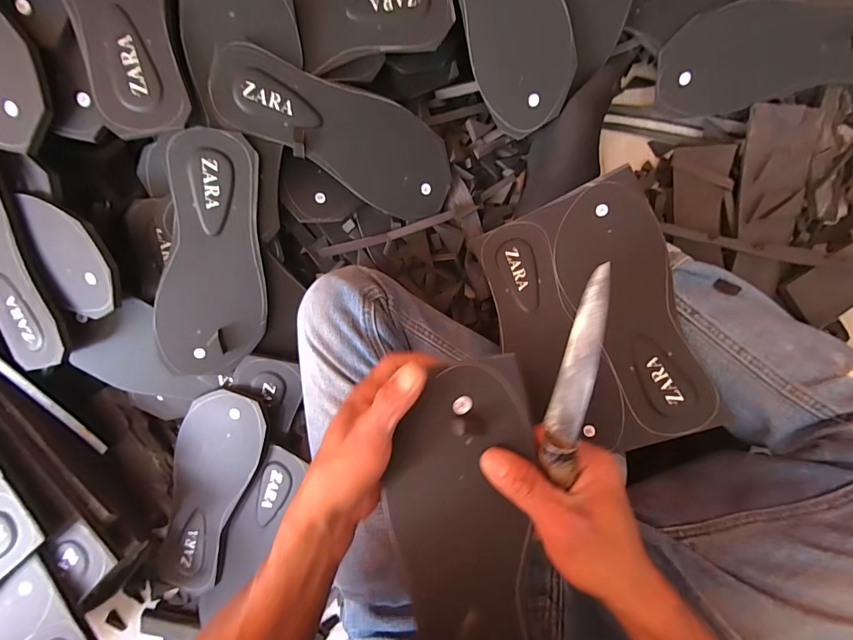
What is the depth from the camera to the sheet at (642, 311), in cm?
39.5
